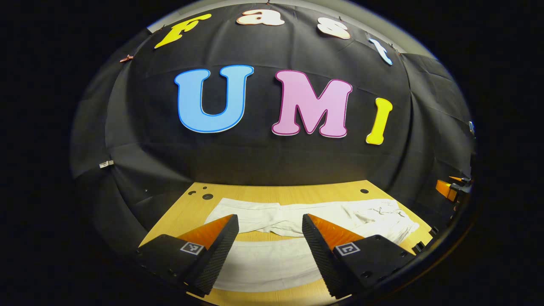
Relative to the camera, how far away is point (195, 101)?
0.449 metres

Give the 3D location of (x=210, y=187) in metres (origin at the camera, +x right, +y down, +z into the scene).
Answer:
(-0.340, 0.197, 0.674)

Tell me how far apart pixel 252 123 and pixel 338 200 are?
22.02 inches

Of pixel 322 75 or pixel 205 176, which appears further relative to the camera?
pixel 205 176

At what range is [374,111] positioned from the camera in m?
0.507

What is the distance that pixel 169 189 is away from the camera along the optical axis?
0.628m

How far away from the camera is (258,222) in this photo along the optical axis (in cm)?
43.6

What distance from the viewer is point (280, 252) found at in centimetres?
30.9

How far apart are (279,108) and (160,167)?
2.371ft

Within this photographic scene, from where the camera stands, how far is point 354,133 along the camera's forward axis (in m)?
0.558

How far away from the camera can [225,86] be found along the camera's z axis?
44.0 centimetres

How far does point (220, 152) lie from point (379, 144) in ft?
2.745

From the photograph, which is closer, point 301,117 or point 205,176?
point 301,117

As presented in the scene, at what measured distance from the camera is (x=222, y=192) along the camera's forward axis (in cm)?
63.6

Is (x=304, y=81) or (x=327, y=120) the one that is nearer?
(x=304, y=81)

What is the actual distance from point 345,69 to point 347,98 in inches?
6.41

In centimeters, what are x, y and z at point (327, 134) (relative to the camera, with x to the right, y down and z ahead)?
(24.1, -10.4, 55.2)

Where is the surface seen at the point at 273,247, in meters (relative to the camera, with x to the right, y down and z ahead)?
(0.005, 0.318, 0.327)

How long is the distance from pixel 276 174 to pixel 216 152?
308mm

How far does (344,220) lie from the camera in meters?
0.426

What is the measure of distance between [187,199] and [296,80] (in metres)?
0.766
